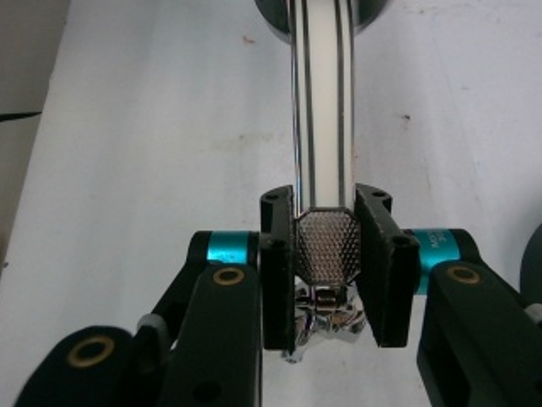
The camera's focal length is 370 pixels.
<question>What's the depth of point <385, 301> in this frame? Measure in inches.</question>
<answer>Around 3.0 in</answer>
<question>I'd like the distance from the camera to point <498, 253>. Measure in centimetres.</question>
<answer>Around 22.2 cm</answer>
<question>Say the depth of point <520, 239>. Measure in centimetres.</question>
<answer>Around 22.6 cm</answer>
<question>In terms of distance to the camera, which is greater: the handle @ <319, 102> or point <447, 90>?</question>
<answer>Point <447, 90></answer>
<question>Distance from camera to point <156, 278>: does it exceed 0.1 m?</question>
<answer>Yes</answer>
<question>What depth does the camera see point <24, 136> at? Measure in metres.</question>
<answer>Around 0.406 m</answer>
